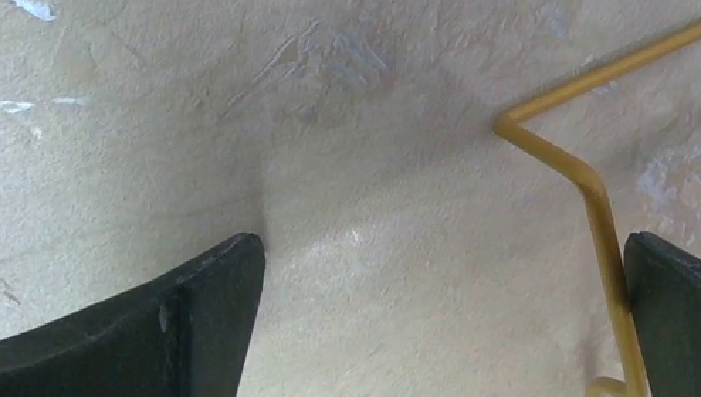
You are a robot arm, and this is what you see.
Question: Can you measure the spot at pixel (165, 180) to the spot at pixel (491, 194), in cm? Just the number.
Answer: 8.6

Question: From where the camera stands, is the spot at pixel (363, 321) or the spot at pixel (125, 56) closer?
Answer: spot at pixel (125, 56)

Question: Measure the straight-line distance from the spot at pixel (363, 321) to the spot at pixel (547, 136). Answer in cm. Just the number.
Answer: 7.4

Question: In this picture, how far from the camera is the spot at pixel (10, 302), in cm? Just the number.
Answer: 15.0

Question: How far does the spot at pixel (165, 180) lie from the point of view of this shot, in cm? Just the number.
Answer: 14.9

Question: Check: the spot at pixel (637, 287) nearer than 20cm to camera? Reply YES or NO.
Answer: YES.

